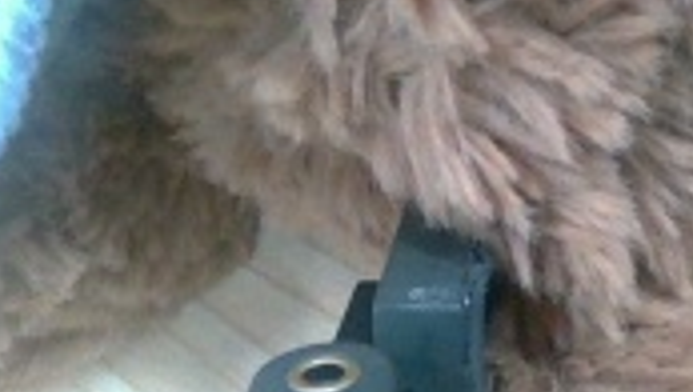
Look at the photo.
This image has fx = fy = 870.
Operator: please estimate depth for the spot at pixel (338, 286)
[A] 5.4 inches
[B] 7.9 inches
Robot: [A] 5.4 inches
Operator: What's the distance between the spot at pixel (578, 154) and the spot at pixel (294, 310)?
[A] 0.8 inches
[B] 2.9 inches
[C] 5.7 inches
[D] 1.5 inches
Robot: [B] 2.9 inches
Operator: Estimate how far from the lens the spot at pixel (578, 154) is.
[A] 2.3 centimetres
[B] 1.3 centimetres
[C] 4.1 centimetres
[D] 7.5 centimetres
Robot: [D] 7.5 centimetres
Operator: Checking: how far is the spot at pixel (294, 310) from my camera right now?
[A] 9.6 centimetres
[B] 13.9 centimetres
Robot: [B] 13.9 centimetres
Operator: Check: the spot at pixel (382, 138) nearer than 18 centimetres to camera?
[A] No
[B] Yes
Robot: [B] Yes
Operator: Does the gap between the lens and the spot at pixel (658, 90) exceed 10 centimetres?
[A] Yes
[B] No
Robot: [B] No
